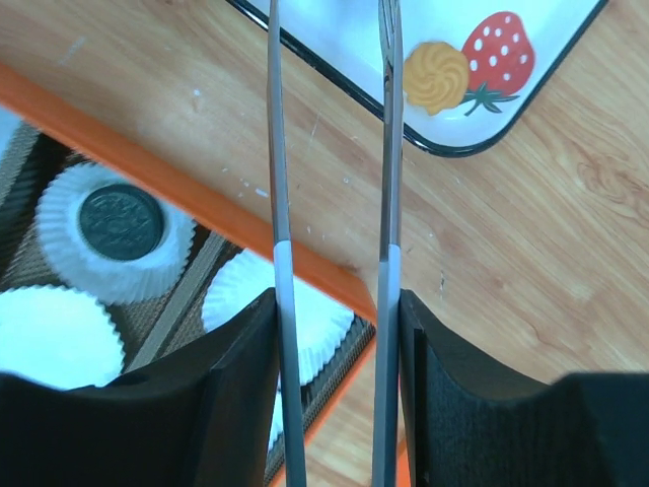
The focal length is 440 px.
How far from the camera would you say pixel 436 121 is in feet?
0.87

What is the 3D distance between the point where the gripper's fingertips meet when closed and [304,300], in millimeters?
144

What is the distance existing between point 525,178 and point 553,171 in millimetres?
20

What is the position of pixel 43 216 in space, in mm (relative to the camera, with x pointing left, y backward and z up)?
(162, -263, 16)

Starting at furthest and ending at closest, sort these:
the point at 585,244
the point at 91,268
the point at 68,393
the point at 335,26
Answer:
the point at 585,244 → the point at 91,268 → the point at 335,26 → the point at 68,393

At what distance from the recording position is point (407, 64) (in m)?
0.26

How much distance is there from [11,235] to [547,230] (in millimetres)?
339

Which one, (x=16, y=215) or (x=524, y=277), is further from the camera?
(x=524, y=277)

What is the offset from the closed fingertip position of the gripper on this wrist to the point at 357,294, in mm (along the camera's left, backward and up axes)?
(-15, -115, -12)

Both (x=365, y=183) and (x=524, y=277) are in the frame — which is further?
(x=524, y=277)

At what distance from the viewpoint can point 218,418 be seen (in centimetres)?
8.3

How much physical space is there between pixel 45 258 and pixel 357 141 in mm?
201

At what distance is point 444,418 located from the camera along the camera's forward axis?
0.07 metres

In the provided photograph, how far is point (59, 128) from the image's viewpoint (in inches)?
8.58

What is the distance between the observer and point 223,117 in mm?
269

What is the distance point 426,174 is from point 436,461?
0.738 feet

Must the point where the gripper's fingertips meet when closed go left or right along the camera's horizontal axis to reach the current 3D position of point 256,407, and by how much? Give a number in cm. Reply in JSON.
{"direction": "left", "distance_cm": 2.3}

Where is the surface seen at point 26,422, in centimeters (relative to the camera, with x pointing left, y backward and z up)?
(2.7, -4.1, -1.6)

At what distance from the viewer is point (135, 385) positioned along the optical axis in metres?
0.07

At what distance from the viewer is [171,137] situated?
0.27 m

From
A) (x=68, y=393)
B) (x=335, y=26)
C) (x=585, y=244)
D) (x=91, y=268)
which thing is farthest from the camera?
(x=585, y=244)

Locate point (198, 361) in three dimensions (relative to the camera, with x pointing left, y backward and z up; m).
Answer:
(0.024, -0.087, -0.023)

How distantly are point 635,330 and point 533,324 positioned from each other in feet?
0.28

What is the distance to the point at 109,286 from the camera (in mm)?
278

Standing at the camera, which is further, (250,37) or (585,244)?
(585,244)

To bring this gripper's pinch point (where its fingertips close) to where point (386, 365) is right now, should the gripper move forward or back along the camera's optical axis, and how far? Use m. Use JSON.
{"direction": "back", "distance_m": 0.019}

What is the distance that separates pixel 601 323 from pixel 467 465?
322 mm
